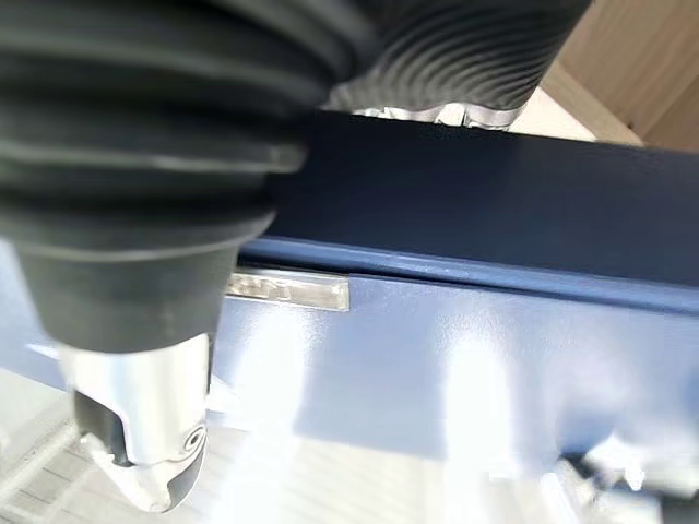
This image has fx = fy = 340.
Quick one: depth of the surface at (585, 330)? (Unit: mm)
125 millimetres
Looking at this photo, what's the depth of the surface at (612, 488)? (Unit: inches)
6.6 inches
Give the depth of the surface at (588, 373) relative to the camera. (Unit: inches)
5.7 inches
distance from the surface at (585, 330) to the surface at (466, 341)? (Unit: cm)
4.7 centimetres
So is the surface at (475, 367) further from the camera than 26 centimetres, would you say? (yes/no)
no
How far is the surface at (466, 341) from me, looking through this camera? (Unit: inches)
4.6 inches
